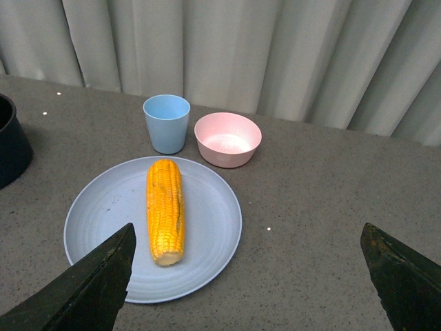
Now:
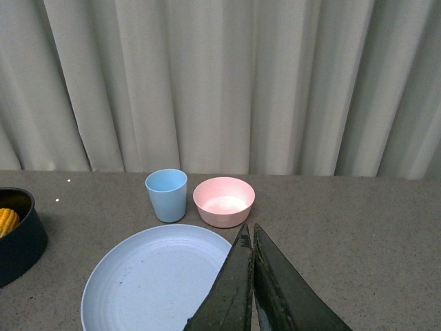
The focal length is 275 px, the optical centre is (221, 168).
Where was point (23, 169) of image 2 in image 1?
[7, 73]
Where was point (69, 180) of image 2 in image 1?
[59, 93]
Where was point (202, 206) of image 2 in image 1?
[203, 141]
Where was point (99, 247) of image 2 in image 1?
[88, 169]
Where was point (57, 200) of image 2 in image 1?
[45, 113]
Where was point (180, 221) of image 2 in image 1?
[177, 154]
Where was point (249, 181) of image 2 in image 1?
[256, 121]
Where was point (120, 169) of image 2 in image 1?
[117, 89]
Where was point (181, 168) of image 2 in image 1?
[184, 97]
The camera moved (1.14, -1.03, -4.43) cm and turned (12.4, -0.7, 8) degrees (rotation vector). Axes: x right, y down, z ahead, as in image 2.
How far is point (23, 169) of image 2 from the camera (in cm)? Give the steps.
Match in image 1: (7, 73)
Lens distortion: small
Without the rotation = (7, 73) rotated by (-12.4, 0.7, -8) degrees = (14, 165)
Disparity in x = 14 − 23 = -9 px, too small to triangulate
Depth ≈ 72.5 cm
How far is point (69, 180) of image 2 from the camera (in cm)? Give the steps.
Match in image 1: (59, 93)
Lens distortion: small
Without the rotation = (59, 93) rotated by (-12.4, 0.7, -8) degrees = (63, 176)
Disparity in x = 63 − 69 = -6 px, too small to triangulate
Depth ≈ 66.6 cm
